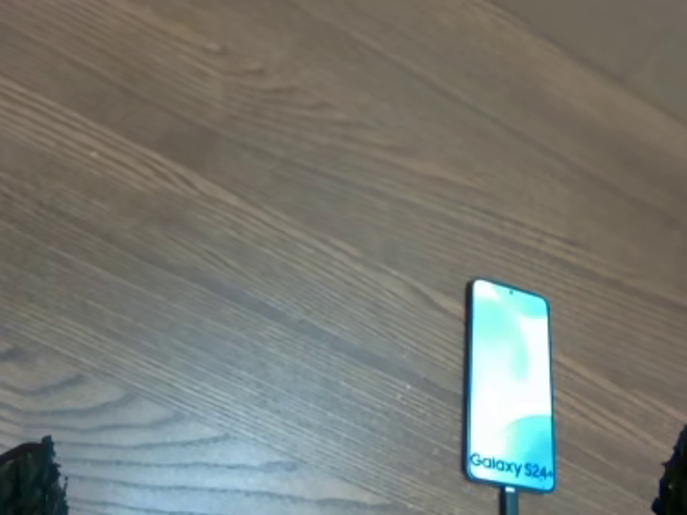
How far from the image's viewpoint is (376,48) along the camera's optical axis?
0.55 m

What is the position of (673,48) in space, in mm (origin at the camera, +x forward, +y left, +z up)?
(645, -359, 228)

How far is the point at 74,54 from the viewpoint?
1.418ft

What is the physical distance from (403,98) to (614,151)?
0.826ft

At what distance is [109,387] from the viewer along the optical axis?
0.35m

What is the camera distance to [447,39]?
0.60m

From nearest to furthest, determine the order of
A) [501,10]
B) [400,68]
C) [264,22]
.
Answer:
1. [264,22]
2. [400,68]
3. [501,10]

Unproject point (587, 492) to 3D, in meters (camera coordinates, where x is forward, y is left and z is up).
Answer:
(0.450, -0.187, -0.180)

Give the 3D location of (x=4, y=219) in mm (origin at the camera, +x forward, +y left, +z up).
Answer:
(368, 210, 24)

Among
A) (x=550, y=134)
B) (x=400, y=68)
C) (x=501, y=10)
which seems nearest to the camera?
(x=400, y=68)

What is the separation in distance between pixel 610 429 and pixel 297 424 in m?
0.27

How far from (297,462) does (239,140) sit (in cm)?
23.9

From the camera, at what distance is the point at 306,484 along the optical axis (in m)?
0.37

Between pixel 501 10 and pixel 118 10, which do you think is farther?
pixel 501 10

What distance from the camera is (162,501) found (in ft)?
1.11

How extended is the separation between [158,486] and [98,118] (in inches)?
9.90

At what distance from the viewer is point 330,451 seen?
38.7 cm

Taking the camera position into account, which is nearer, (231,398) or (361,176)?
(231,398)

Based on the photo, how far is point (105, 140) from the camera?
415 millimetres

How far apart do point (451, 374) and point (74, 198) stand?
0.29m

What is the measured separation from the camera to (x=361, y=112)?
516 millimetres

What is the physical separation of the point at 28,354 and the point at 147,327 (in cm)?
6.8

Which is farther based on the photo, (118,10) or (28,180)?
(118,10)
